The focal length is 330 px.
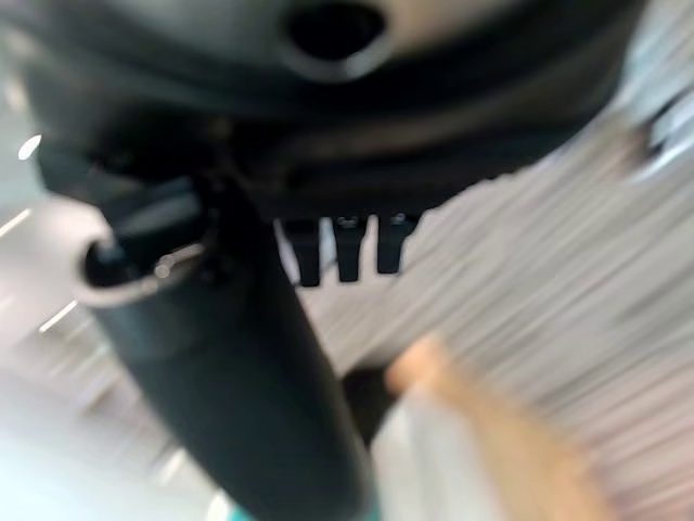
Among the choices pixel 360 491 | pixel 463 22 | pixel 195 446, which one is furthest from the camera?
pixel 360 491

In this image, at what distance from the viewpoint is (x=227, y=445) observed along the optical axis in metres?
0.072

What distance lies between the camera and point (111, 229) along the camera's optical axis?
63 mm

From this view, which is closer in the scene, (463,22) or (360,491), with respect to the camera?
(463,22)

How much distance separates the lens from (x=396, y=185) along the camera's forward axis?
67 millimetres

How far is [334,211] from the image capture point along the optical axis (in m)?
0.074

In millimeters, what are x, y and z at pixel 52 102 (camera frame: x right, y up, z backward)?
(-47, 27, -51)

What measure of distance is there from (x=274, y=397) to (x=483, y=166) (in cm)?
6.5

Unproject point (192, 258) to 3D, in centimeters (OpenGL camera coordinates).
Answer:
(-2.8, 0.2, -6.1)

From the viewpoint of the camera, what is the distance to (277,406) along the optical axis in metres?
0.073

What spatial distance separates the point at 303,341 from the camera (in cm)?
7.7

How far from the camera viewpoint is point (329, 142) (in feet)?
0.194

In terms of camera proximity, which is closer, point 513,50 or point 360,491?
point 513,50

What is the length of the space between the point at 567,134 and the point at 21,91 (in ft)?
0.319

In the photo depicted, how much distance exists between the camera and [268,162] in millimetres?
61

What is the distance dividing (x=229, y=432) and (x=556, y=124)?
0.089m

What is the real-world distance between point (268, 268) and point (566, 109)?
0.211 feet

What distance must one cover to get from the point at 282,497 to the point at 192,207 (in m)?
0.075

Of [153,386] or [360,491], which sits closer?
[153,386]

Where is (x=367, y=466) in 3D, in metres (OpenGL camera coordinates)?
(0.007, -0.067, -0.114)

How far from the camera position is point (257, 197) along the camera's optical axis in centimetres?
6.8

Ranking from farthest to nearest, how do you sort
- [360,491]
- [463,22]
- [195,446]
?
[360,491], [195,446], [463,22]

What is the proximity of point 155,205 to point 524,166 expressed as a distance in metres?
0.072
